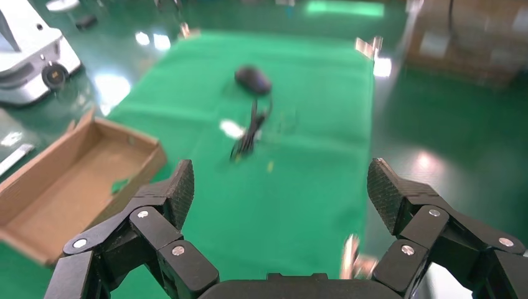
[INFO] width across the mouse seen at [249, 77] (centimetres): 6
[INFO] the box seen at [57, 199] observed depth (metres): 0.49
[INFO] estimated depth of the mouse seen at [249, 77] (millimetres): 640
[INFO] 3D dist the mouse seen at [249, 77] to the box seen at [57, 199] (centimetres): 46
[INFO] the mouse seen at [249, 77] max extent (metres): 0.10
